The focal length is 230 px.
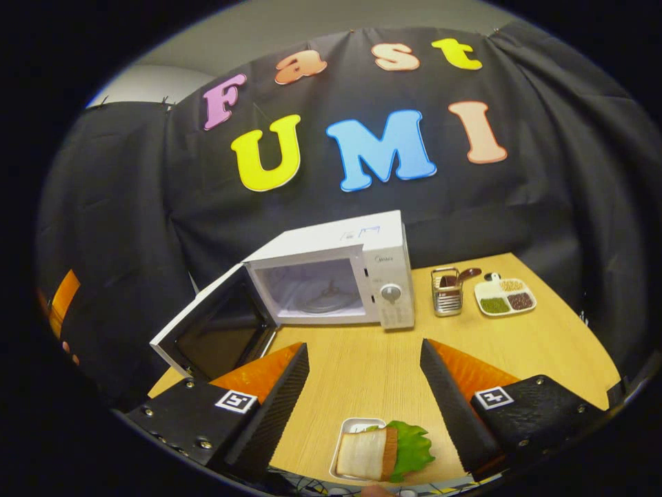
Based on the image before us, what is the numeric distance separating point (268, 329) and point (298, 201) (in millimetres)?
515

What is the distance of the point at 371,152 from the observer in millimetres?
693

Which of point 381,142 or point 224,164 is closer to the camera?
point 381,142

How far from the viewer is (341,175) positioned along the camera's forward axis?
0.740 meters

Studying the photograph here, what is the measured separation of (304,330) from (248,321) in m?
0.156

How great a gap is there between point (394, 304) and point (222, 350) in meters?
0.379

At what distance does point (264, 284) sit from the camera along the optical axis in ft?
1.808

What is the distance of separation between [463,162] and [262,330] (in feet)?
2.847

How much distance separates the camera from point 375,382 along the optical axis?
0.338 metres

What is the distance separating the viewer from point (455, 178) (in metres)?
0.643

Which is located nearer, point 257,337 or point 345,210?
point 257,337

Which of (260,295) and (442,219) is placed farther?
(442,219)

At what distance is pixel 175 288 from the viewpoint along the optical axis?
987 mm

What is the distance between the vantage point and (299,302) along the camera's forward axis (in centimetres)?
61.5

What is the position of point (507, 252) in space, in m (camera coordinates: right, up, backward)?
(0.673, -0.016, -0.652)

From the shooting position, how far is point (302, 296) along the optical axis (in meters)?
0.630

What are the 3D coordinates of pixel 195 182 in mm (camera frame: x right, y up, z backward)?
(-664, 354, -878)

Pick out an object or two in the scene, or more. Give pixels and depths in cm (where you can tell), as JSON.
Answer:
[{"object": "wire utensil holder", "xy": [447, 291]}, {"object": "white microwave oven", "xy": [340, 273], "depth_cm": 59.0}, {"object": "small white tray", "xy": [352, 426]}, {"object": "divided dish", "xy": [505, 295], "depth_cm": 42.2}, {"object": "wooden table", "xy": [541, 345]}, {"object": "sandwich", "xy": [380, 453]}]
